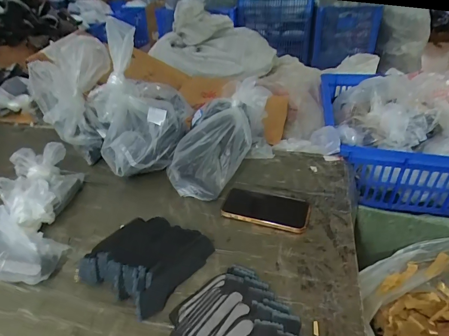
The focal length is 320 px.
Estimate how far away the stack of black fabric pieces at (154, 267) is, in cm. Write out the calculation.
Edge pixels: (78, 274), (213, 247)
Real size across the line of sight ≈ 20.6 cm
Size in the image = √((213 - 78)² + (274 - 247)²) = 138 px
Distance from the camera = focal length × real size / size in the image = 320 × 20.6 / 138 = 47.8 cm
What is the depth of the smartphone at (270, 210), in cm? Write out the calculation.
Edge pixels: (224, 200), (308, 219)
Real size across the line of sight ≈ 15.3 cm
Size in the image = √((308 - 224)² + (219 - 200)²) = 86 px
Distance from the camera = focal length × real size / size in the image = 320 × 15.3 / 86 = 56.9 cm
